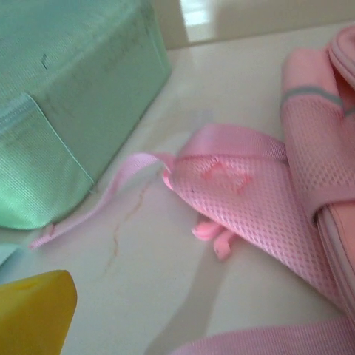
My fingers vs the green box at (x=59, y=88): how far apart, left to right in cm? Count right as positive.
-11

Report the distance the green box at (x=59, y=88) lies ahead of the fingertips along the gripper's heading. Give it in cm.
14

